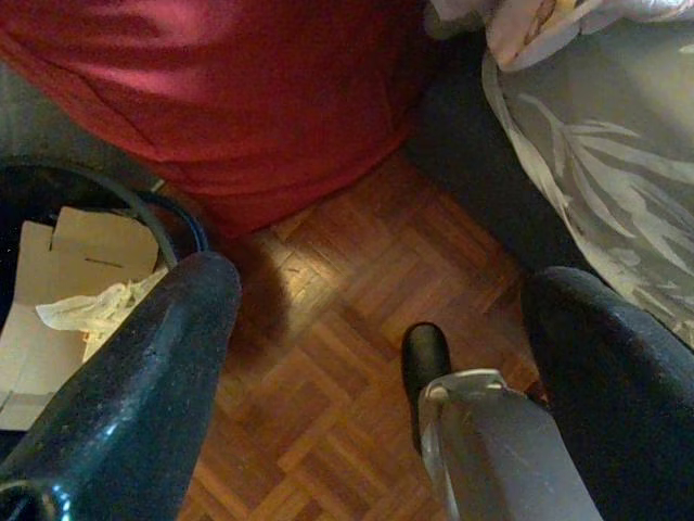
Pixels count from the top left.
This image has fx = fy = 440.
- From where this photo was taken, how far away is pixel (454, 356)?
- Its depth is about 64.2 centimeters.
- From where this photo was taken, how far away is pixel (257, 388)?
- Its depth is about 65.0 centimeters.
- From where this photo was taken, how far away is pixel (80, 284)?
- Its depth is about 50.2 centimeters.
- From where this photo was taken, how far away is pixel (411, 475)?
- Its depth is about 63.1 centimeters.
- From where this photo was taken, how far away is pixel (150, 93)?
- Its depth is about 31.1 centimeters.
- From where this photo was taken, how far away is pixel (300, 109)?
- Its depth is about 42.7 centimeters.
